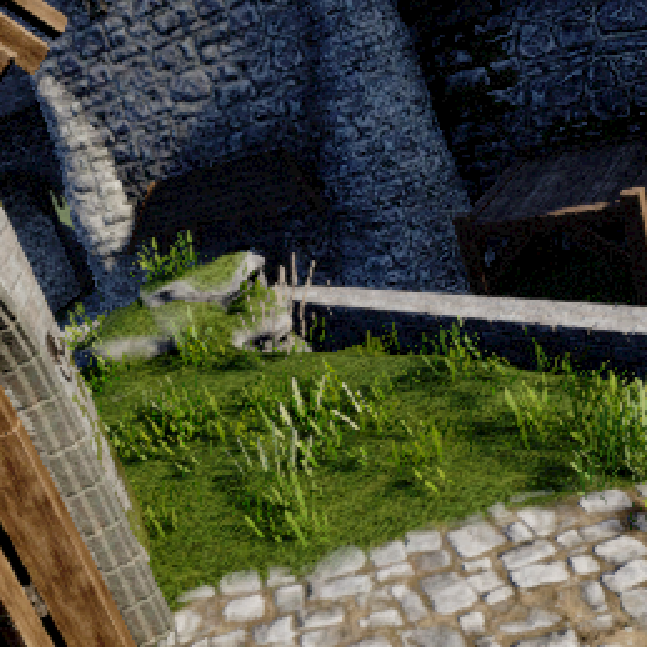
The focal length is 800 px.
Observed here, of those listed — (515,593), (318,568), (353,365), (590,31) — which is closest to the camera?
(515,593)

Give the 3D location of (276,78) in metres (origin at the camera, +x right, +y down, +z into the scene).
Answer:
(-1.37, -6.17, 20.50)

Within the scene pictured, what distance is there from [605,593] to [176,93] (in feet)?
61.2

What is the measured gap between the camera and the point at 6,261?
581 cm

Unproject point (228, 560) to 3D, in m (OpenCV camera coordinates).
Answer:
(-0.85, 2.03, 6.77)

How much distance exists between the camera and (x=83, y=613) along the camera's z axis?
5639 mm

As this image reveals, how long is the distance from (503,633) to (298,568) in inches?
66.1

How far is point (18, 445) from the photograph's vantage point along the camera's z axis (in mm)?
5084

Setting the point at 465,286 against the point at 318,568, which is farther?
the point at 465,286

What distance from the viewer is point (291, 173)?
68.9 feet

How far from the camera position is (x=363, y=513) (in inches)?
275

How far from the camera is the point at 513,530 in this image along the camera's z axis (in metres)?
6.37

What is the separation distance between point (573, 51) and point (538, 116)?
1631 millimetres

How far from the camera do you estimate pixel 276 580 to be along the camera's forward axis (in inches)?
253

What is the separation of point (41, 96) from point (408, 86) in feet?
34.5

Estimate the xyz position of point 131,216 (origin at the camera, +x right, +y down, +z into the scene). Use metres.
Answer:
(-5.91, -3.26, 23.58)

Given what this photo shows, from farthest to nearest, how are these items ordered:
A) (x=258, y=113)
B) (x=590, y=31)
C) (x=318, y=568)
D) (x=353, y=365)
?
1. (x=258, y=113)
2. (x=590, y=31)
3. (x=353, y=365)
4. (x=318, y=568)

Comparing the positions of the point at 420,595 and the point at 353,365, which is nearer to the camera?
the point at 420,595

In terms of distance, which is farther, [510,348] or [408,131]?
[408,131]

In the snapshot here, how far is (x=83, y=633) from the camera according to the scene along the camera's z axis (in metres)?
5.70

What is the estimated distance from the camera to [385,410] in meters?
8.58

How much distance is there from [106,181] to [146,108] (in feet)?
8.57

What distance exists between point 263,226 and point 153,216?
3.20 meters
